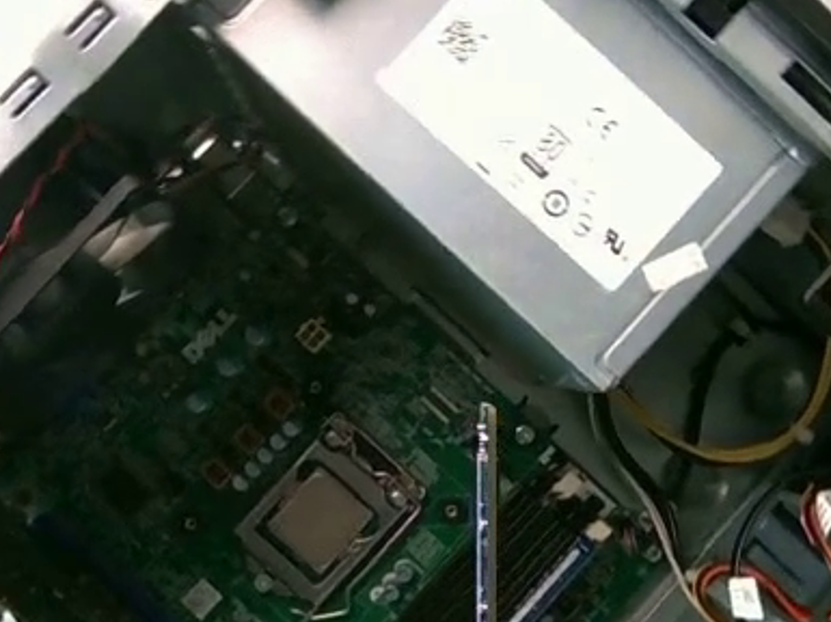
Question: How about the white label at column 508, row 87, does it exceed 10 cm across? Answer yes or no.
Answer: No

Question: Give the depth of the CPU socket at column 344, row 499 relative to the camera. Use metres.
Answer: 0.343 m

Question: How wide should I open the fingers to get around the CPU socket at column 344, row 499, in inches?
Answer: 2.6 in

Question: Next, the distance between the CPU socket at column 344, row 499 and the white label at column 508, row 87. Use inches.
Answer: 7.4 in

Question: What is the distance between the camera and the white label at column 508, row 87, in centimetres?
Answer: 21.1 cm

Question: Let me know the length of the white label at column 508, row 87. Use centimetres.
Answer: 7.8 cm

